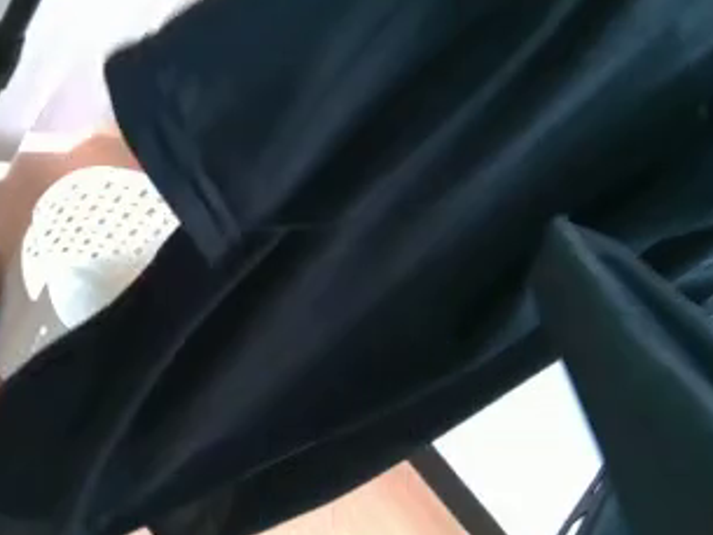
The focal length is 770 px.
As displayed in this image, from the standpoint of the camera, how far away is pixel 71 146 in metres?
1.585

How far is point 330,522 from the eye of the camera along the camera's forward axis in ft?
5.239

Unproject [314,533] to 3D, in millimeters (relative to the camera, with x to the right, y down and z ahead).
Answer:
(-90, 546, 1557)

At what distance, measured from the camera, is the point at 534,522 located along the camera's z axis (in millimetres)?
1767

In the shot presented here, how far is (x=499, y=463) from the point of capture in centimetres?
174.6

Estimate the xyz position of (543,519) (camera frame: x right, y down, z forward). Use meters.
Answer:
(0.397, 0.554, 1.752)

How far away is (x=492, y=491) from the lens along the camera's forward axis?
1.779 metres

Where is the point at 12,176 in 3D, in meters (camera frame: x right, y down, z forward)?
(-0.717, -0.193, 1.495)

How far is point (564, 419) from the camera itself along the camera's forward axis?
1.644 metres

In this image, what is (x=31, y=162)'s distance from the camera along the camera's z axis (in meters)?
1.532

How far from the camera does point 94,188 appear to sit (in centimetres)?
127.7

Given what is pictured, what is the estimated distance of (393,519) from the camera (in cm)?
171.9
